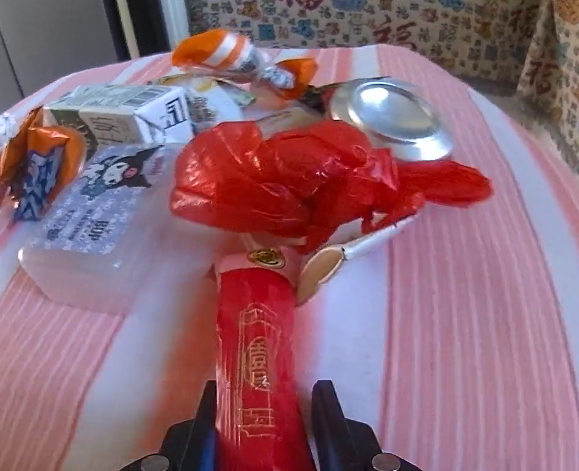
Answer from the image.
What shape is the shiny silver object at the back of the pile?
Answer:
Round, like a disc
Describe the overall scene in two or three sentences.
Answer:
Assorted packaging, including a carton, a translucent plastic container, orange wrappers and crumpled red plastic, is piled on a pink-and-white striped surface. A black two-fingered gripper reaches in from the bottom edge, around a narrow red packet with gold markings. Patterned fabric is visible in the background.
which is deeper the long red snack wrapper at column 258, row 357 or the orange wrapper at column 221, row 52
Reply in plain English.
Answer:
Checking the long red snack wrapper at column 258, row 357 against the orange wrapper at column 221, row 52, the farther from the camera turns out to be the orange wrapper.
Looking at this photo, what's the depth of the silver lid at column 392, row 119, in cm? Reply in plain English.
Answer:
From the viewpoint of this photo, the silver lid at column 392, row 119 is 18.3cm away.
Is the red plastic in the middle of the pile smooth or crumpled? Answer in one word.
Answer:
Crumpled
